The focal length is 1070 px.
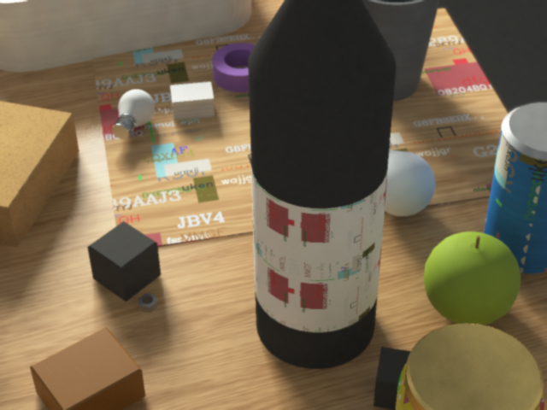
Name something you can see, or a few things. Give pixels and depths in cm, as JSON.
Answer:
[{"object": "block", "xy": [192, 101], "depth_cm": 96.3}, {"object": "bulb", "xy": [132, 113], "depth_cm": 94.3}]

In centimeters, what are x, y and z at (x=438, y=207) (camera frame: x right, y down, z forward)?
(13.7, 0.2, 88.7)

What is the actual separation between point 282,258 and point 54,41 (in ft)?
1.422

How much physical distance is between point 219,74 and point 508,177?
331 mm

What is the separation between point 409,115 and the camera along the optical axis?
38.43 inches

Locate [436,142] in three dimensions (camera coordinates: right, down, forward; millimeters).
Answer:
(144, -55, 948)

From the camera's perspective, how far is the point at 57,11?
1.003 meters

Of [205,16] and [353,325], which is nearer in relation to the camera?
[353,325]

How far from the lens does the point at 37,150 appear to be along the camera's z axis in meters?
0.878

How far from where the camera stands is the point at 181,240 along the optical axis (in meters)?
0.859

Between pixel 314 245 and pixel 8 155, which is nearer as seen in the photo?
pixel 314 245

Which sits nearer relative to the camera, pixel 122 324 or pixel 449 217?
pixel 122 324

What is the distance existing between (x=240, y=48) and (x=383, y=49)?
41.8 cm

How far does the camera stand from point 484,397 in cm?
62.5

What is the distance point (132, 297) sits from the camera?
81.6 cm

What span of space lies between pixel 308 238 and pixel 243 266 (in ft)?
0.562

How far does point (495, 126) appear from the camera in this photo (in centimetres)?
96.3

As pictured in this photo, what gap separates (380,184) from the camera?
2.211 feet
